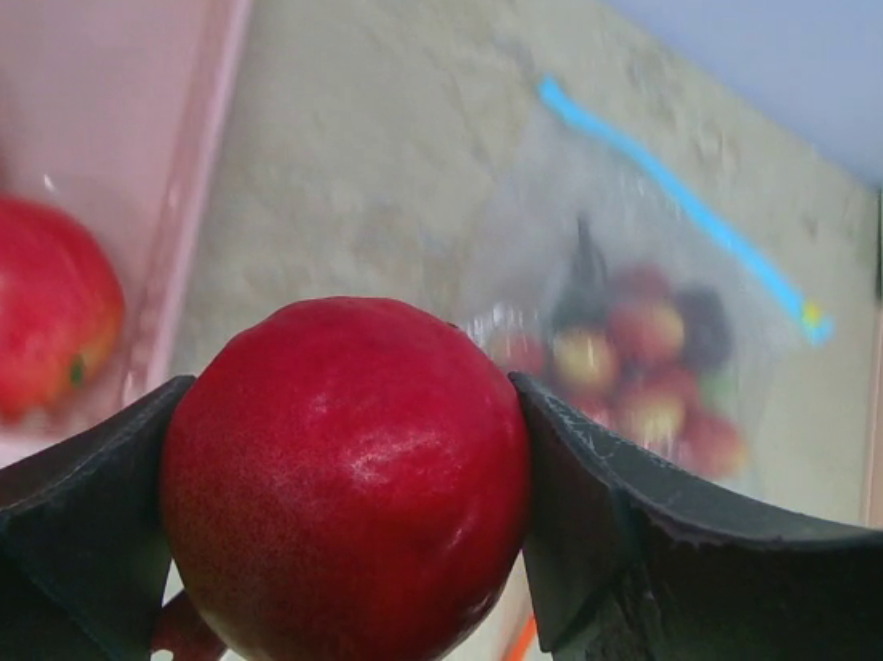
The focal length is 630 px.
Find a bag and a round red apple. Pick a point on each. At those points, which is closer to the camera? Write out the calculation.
Bag: at (611, 224), depth ~ 42.2 cm
Round red apple: at (343, 460), depth ~ 9.4 cm
Depths: 9.4 < 42.2
Closer to the camera: round red apple
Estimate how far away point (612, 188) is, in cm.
42.8
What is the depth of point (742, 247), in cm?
46.7
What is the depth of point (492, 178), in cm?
38.7
